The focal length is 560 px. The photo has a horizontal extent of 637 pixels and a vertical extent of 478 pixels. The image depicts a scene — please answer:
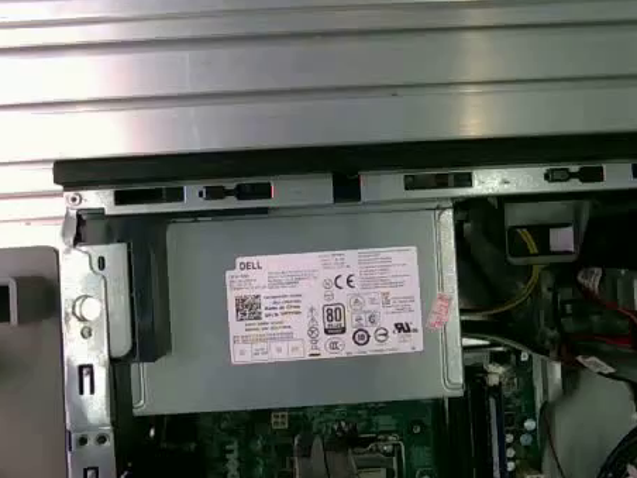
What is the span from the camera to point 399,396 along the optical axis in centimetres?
22.7

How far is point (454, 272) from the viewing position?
0.229 metres

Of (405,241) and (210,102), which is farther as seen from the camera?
(210,102)

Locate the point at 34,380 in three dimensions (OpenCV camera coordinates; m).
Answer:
(-0.189, 0.094, 0.359)

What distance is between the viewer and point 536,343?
37.0 cm

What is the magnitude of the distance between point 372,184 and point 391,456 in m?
0.220

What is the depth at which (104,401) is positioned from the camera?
0.204m

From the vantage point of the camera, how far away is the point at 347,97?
38.7cm

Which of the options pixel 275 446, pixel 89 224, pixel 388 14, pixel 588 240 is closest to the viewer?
pixel 89 224

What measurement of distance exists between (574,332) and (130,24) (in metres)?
0.359

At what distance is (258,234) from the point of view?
8.78 inches

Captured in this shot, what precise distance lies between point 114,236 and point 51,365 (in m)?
0.201

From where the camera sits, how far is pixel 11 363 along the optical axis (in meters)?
0.358

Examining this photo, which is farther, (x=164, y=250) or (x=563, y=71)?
(x=563, y=71)

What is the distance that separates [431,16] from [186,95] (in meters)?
0.179

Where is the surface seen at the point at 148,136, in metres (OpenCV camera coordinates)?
(-0.116, -0.070, 0.375)

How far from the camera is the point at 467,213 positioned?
0.387 metres

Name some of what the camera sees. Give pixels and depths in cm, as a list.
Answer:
- green motherboard [264,444]: 36.1 cm
- ram [317,453]: 15.6 cm
